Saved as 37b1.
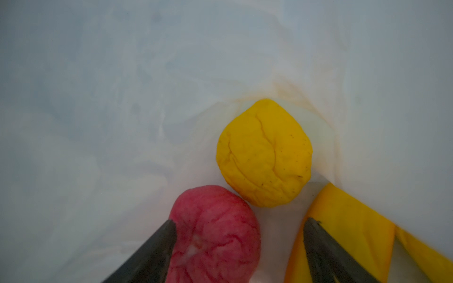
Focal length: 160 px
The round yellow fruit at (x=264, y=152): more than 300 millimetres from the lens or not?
no
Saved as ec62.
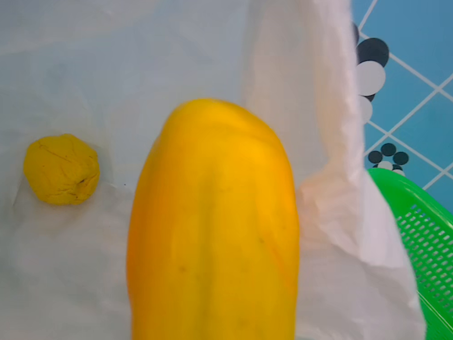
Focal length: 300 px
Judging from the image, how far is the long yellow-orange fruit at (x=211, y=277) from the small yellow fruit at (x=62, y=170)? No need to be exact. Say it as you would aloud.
two hundred seventy-seven millimetres
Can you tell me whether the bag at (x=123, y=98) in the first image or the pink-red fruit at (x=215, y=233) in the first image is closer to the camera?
the pink-red fruit
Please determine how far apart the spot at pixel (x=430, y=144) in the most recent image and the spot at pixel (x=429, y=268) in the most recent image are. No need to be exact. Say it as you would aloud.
two hundred seventeen millimetres
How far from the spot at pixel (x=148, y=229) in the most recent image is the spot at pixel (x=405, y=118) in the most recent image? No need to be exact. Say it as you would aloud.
five hundred eighty-seven millimetres
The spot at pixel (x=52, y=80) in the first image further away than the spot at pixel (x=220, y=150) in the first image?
yes
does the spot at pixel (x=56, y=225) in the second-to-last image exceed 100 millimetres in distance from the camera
yes
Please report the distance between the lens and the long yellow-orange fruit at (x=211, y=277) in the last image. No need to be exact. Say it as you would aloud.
sixty-three millimetres
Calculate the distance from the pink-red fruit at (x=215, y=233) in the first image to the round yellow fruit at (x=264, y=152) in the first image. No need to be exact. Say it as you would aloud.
fifty-six millimetres
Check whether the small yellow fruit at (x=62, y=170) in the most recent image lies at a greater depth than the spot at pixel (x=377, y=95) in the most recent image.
no
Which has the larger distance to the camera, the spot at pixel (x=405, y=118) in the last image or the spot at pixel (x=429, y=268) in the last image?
the spot at pixel (x=405, y=118) in the last image
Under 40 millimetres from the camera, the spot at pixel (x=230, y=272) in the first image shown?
no
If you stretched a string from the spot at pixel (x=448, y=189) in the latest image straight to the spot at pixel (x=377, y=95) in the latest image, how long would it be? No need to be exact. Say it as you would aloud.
two hundred one millimetres
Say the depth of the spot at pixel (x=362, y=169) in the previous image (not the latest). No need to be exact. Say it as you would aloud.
one hundred forty-one millimetres
